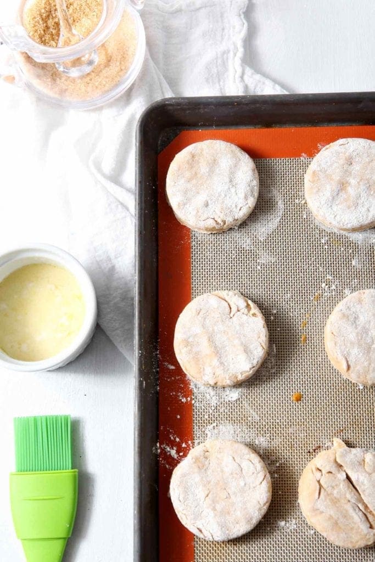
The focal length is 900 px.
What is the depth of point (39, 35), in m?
0.621
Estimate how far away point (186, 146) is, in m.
0.602
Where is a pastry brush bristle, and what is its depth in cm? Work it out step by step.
Position in the image: (43, 443)
Edge pixels: (16, 450), (70, 436)
Size in pixels = √((70 - 16)² + (450 - 436)²) = 56 px
Real size ≈ 3.8 cm
Distance from the camera = focal length · real size / size in pixels = 900 · 3.8 / 56 = 61.1 cm
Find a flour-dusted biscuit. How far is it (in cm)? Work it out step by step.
Position in the image: (220, 489)
Edge pixels: (187, 528), (255, 452)
Size in pixels = √((255 - 187)² + (528 - 452)²) = 102 px
Real size ≈ 6.2 cm
Distance from the camera = focal length · real size / size in pixels = 900 · 6.2 / 102 = 54.7 cm
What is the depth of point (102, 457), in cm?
62.2
